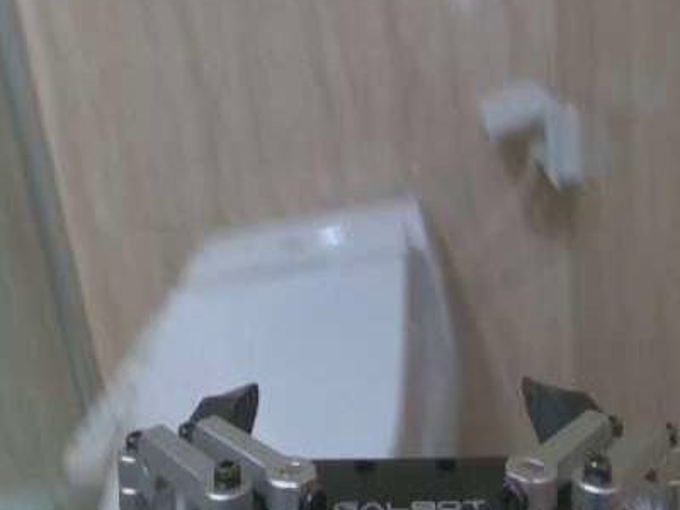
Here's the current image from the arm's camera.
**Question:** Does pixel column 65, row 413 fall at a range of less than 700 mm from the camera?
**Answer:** No.

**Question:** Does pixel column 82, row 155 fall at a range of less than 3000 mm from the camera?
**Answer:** Yes.

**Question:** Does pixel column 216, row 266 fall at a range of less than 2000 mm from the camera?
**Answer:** Yes.

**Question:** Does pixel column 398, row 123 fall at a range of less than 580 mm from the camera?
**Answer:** No.

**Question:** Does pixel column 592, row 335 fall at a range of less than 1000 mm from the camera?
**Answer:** Yes.

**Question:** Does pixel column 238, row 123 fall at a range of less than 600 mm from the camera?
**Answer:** No.

